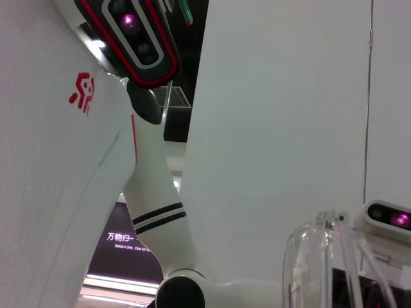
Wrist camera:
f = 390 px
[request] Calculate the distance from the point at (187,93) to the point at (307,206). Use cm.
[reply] 273.1
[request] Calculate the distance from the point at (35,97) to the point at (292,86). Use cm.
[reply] 70.5
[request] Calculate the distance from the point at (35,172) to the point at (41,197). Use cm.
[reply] 1.9
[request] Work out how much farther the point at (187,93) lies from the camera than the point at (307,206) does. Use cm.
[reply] 262.5
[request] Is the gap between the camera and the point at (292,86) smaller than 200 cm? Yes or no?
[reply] yes
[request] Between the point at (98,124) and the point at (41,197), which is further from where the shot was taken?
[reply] point at (98,124)
